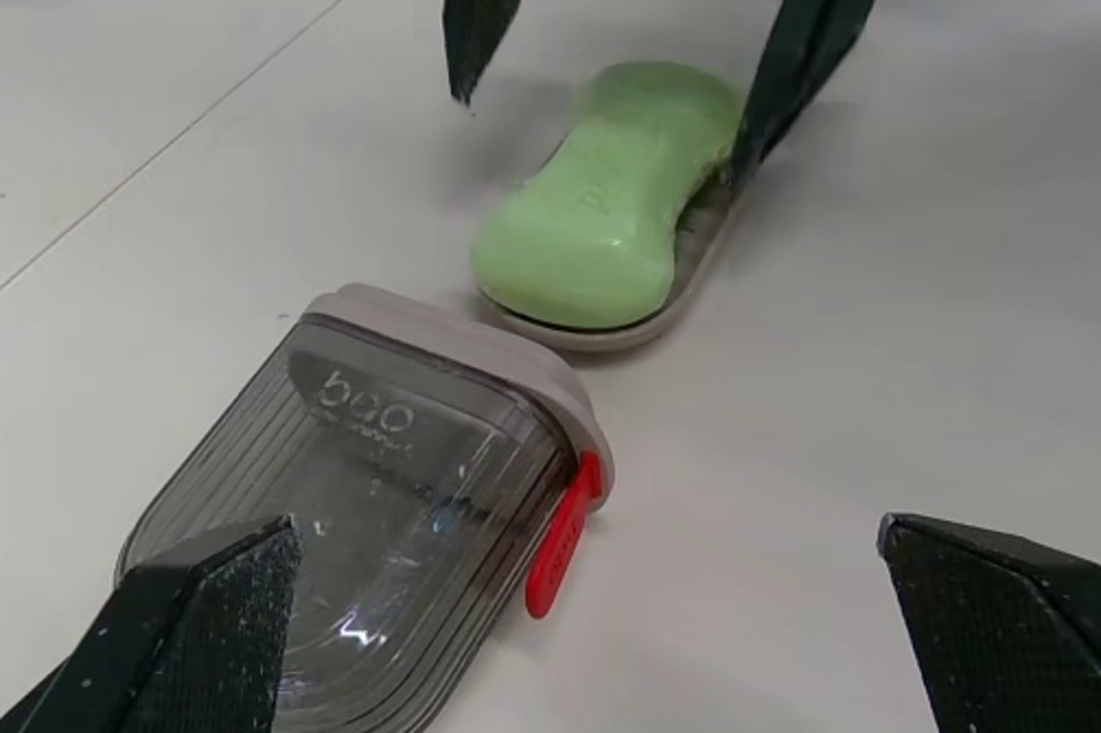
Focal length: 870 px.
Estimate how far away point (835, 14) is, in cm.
17.7
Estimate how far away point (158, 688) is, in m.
0.065
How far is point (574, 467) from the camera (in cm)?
16.6
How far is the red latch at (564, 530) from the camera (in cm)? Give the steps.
Physical size ~ 3.3 cm
Opposite edges: (530, 613), (596, 454)
Apparent size = sqrt((596 - 530)**2 + (613 - 454)**2) = 172 px
Depth = focal length * physical size / apparent size = 870 * 3.3 / 172 = 16.7 cm
